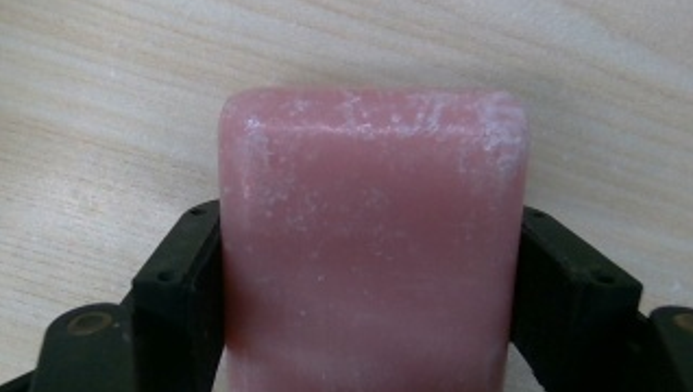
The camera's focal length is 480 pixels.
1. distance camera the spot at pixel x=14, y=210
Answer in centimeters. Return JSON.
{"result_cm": 11.2}
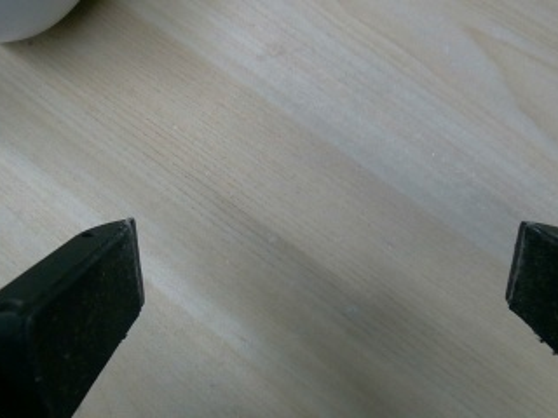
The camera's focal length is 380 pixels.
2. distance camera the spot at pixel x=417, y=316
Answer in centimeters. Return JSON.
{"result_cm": 13.3}
